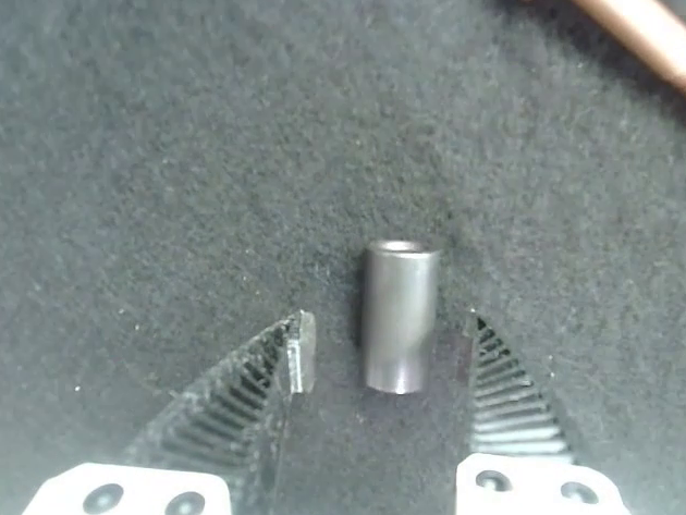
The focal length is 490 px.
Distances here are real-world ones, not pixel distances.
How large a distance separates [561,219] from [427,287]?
0.142 feet

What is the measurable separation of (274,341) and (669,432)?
0.117 metres

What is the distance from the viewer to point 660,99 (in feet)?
0.427

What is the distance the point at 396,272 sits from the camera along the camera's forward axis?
127 mm

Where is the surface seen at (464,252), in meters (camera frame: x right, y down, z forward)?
(0.034, -0.002, 0.140)

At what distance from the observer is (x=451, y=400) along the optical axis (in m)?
0.147

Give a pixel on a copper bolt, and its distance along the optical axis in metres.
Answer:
(649,24), 0.118 metres

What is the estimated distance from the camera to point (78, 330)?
153 mm

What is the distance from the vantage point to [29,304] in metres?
0.153

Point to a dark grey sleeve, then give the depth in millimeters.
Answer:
[399, 316], 128 millimeters

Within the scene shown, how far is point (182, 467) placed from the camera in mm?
84

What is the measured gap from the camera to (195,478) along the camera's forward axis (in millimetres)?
76

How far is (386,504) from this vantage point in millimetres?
153

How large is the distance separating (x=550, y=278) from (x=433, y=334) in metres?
0.036

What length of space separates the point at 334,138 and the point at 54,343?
0.107 meters

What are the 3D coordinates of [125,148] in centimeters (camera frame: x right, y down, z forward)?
(-6.3, -3.2, 14.4)
